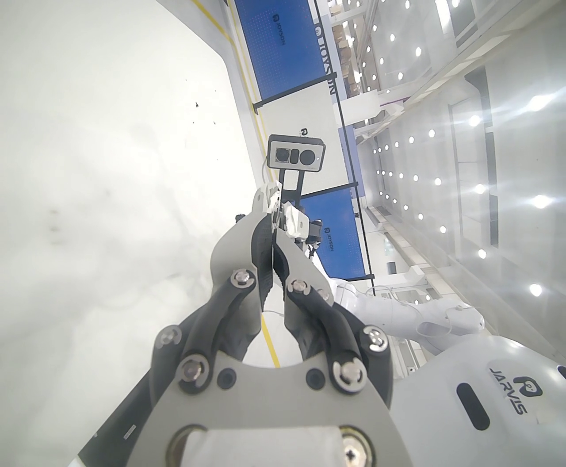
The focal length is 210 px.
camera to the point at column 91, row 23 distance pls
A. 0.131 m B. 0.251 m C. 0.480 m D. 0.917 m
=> B.
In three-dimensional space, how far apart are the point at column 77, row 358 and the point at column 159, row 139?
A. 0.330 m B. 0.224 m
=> A.
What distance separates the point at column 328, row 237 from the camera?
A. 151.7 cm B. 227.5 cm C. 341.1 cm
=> C.
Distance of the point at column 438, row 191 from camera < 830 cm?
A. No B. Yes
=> B.
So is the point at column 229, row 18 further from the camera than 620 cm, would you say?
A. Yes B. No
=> B.
